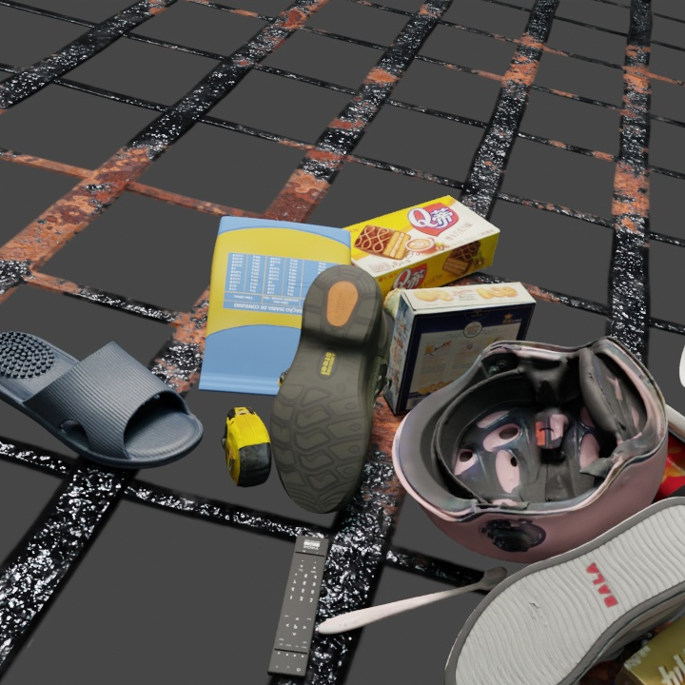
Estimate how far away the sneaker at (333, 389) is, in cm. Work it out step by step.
Edge pixels: (341, 264), (308, 511)
True size across the view ≈ 25.1 cm
Apparent size = √((341 − 308)² + (511 − 264)²) = 249 px
Focal length ≈ 870 px
Depth = focal length × true size / apparent size = 870 × 25.1 / 249 = 87.7 cm
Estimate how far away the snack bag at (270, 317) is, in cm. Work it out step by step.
Edge pixels: (284, 221), (266, 395)
True size across the view ≈ 20.0 cm
Apparent size = √((284 − 266)² + (395 − 221)²) = 175 px
Depth = focal length × true size / apparent size = 870 × 20.0 / 175 = 99.4 cm
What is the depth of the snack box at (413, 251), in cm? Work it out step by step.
Edge pixels: (354, 265), (490, 222)
True size across the view ≈ 19.2 cm
Apparent size = √((490 − 354)² + (265 − 222)²) = 143 px
Depth = focal length × true size / apparent size = 870 × 19.2 / 143 = 116.8 cm
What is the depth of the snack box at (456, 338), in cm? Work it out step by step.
Edge pixels: (381, 394), (534, 299)
True size across the view ≈ 19.8 cm
Apparent size = √((534 − 381)² + (394 − 299)²) = 180 px
Depth = focal length × true size / apparent size = 870 × 19.8 / 180 = 95.7 cm
